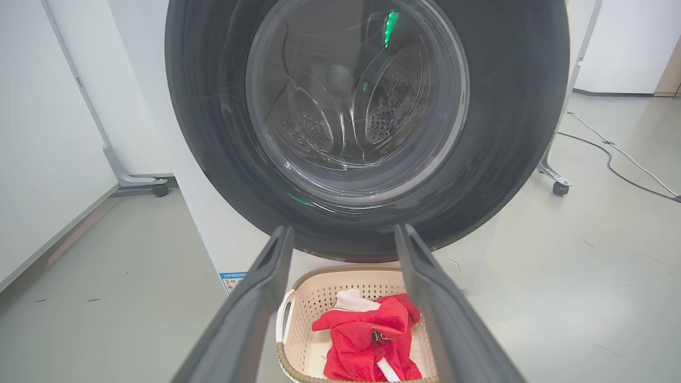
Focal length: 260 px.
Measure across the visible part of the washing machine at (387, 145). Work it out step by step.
Actual span ≈ 50.4 cm
Edges: (171, 145), (546, 145)
Span in the image = 546 - 171 = 375 px
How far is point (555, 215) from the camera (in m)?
0.90
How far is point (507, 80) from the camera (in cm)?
30.1
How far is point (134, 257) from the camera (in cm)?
76.3
